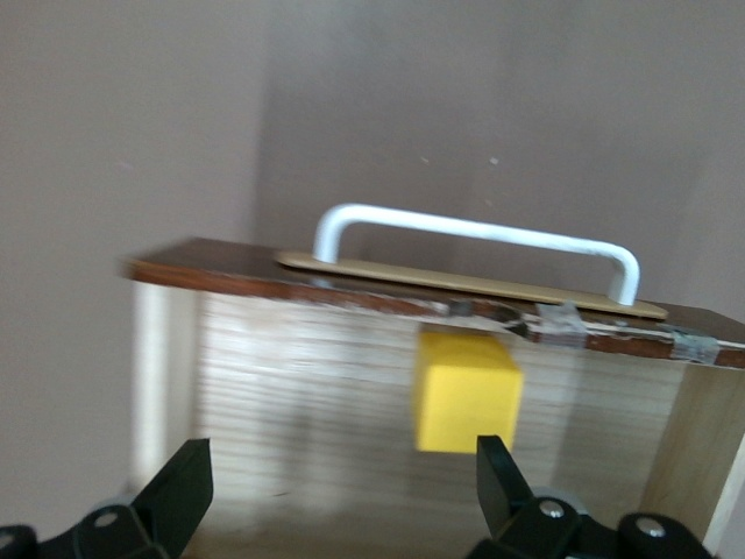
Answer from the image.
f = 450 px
**Left of the end effector or right of it, where's the yellow block at [468, 407]?**
right

**Does the end effector need a leftward or rightward shift to align with the white handle at [477, 233]?**
right

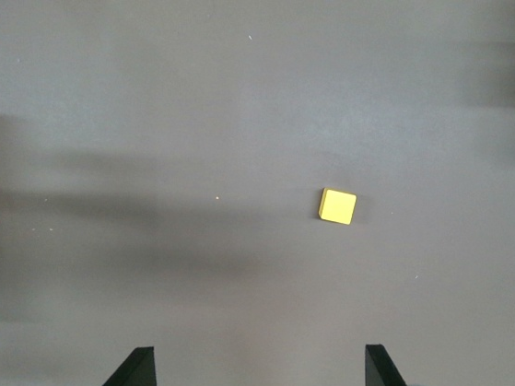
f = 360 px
**Left of the end effector or right of it, where's the yellow block at [336, 206]?**
right

